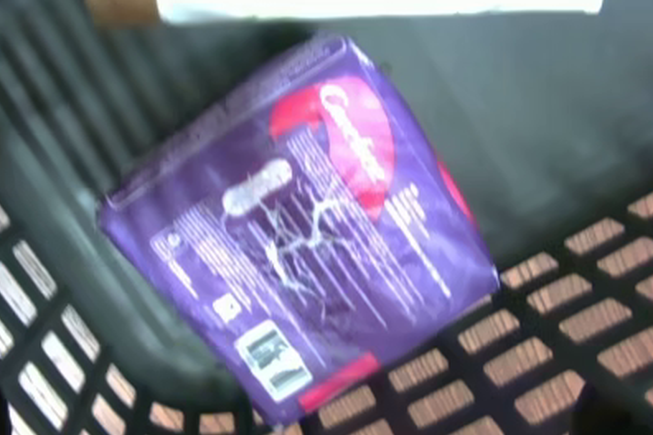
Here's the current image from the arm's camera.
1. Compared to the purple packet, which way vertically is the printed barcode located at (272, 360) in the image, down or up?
down
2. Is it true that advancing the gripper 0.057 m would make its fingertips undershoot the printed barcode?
yes
